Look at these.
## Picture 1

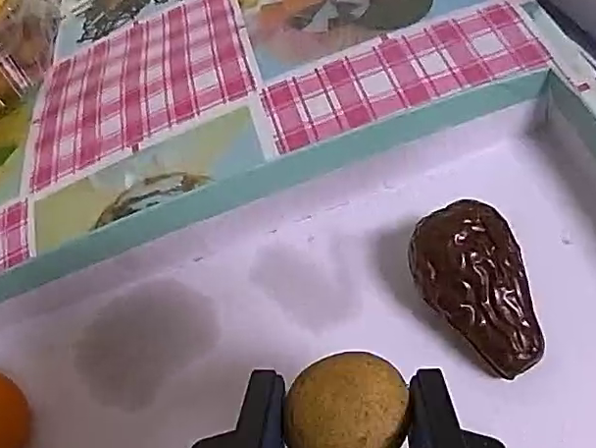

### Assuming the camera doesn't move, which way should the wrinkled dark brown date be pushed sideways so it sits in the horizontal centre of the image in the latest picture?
Left

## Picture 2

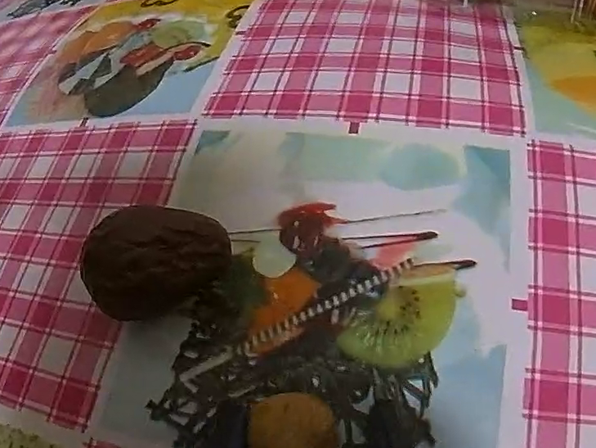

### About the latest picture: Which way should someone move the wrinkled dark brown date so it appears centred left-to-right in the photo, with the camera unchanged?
Right

